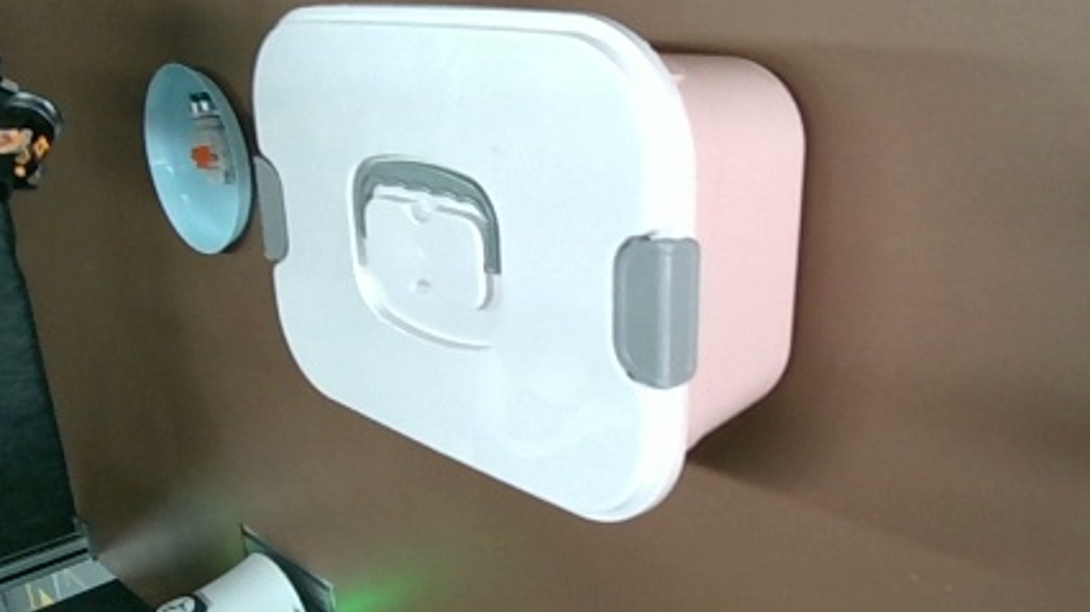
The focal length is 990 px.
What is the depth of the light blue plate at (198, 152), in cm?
93.8
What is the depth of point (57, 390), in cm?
149.6
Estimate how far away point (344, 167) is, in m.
0.551
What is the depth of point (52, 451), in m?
1.591
